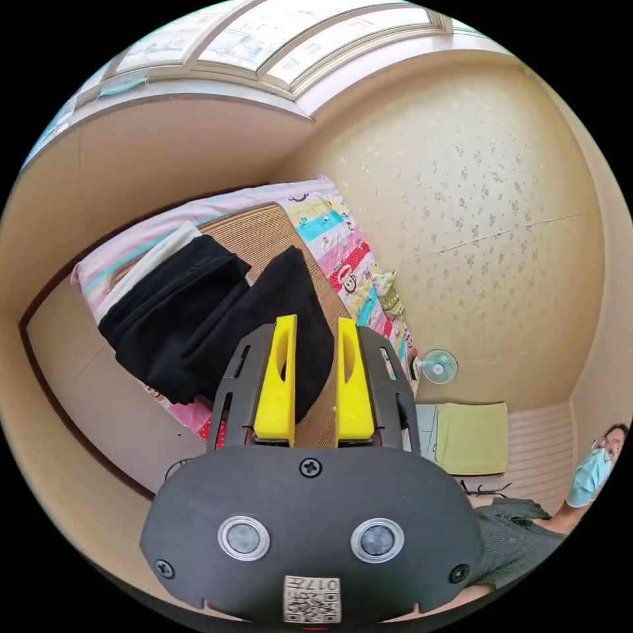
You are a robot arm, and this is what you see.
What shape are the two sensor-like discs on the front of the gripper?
Round
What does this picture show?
A fisheye view from a gripper with two jaws reaching toward dark clothing on a bed, with a window, a patterned wall, a small fan and a person in a face mask around it.
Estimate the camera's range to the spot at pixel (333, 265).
1.0 metres
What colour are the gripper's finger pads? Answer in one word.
Yellow
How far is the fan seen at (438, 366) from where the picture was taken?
1.5 metres
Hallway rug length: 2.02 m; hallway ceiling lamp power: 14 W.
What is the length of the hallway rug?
The hallway rug is 2.02 m long.
